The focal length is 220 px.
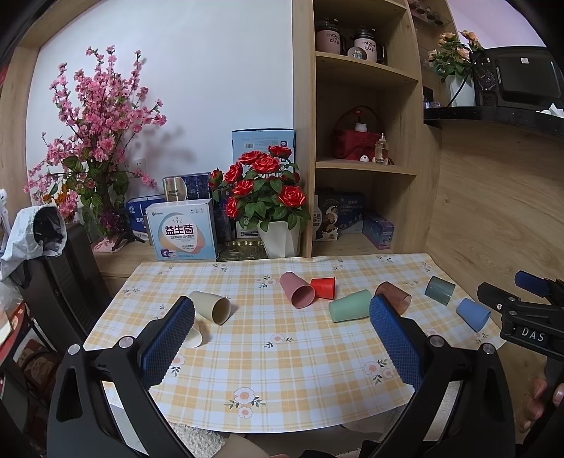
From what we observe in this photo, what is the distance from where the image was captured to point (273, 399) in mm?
317

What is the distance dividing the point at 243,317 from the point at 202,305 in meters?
0.112

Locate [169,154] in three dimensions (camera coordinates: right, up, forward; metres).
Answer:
(-0.558, 0.397, 0.929)

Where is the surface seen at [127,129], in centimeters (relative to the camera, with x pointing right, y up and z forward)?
(-78.2, 53.5, 80.8)

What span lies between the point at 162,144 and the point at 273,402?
112.4 centimetres

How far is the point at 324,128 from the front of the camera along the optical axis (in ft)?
2.952

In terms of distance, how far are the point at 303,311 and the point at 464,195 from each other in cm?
68.5

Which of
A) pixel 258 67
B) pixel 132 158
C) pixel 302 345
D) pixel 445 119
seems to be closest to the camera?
pixel 302 345

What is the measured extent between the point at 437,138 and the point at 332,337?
31.66 inches

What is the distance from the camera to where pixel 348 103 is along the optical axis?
855 mm

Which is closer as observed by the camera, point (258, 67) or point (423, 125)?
point (423, 125)

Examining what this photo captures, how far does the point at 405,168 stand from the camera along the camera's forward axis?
705mm

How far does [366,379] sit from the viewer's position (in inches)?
13.45

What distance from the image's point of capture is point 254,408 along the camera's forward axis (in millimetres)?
296

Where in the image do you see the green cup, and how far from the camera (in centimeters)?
(350,305), 48.8 centimeters

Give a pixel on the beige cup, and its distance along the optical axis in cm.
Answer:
[211, 305], 47.1 cm

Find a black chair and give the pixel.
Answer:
(60, 278)

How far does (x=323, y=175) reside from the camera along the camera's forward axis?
101.3 cm

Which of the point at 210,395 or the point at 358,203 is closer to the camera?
the point at 210,395

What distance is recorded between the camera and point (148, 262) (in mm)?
756
